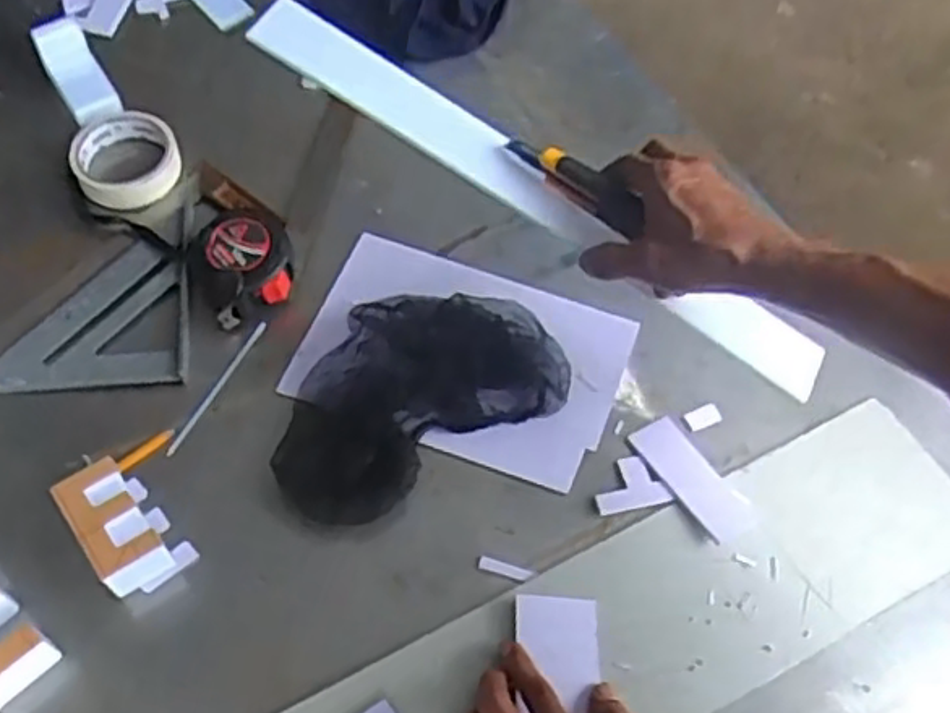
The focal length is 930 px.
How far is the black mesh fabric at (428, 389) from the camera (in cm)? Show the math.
Opposite edges: (277, 490), (543, 326)
Actual size: about 24.1 cm
Size in the image = sqrt((543 - 277)^2 + (490 - 326)^2) = 312 px
Distance = focal length * actual size / size in the image = 930 * 24.1 / 312 = 71.8 cm
